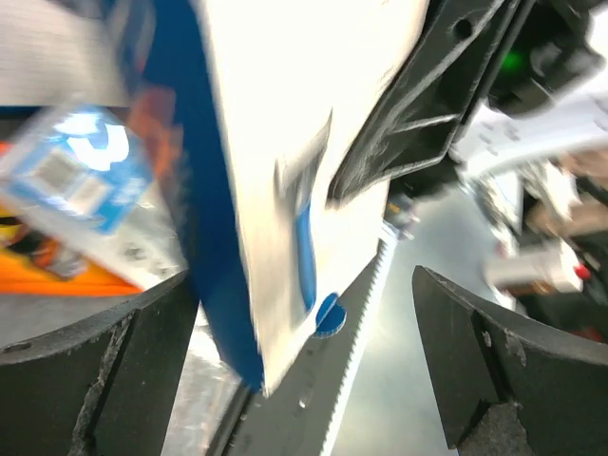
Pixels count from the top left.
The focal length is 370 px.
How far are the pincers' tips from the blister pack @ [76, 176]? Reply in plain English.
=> Estimated at 204 mm.
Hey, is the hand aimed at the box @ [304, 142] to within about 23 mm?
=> Nope.
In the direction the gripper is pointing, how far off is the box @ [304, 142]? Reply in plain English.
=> Still 15 mm.
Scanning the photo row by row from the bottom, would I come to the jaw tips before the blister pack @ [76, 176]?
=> Yep.
